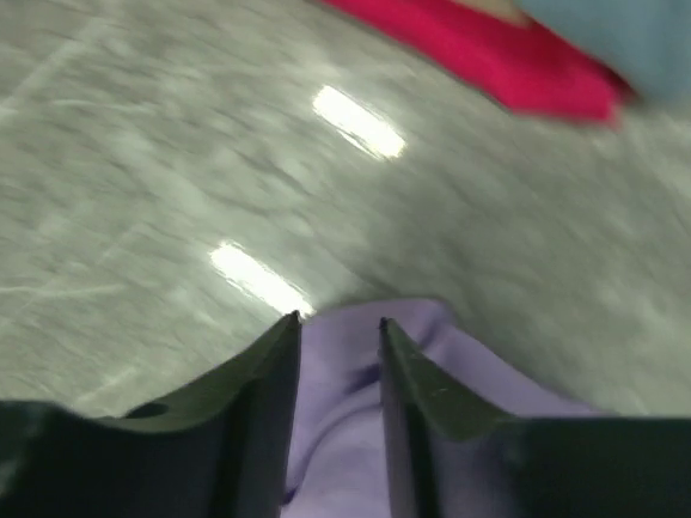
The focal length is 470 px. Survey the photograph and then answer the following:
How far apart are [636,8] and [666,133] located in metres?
0.07

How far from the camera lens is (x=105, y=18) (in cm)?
19.6

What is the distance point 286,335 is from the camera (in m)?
0.12

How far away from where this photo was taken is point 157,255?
0.21m

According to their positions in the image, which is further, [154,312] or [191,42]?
[154,312]

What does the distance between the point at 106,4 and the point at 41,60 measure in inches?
1.51

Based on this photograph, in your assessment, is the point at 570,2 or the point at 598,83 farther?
the point at 598,83

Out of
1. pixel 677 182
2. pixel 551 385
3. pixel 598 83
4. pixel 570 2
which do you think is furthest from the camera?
pixel 551 385

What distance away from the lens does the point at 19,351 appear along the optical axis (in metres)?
0.23

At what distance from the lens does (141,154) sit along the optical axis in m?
0.20

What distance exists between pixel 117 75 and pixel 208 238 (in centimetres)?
7.7

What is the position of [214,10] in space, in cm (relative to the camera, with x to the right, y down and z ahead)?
(-5.2, -9.9, 18.9)

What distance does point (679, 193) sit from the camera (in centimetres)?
17.6

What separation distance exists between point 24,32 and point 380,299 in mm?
188

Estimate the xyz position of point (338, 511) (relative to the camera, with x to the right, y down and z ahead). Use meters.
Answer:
(-0.003, 0.121, 0.220)

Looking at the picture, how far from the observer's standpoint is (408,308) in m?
0.20

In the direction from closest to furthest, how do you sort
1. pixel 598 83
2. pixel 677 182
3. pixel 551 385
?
pixel 598 83 → pixel 677 182 → pixel 551 385

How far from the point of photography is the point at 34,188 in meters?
0.21

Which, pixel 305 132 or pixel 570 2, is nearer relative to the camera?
pixel 570 2

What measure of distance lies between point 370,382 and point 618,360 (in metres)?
0.11

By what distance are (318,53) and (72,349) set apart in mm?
178

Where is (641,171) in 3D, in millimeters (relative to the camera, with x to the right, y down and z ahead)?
(114, -34, 177)

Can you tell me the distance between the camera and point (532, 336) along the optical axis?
7.62 inches
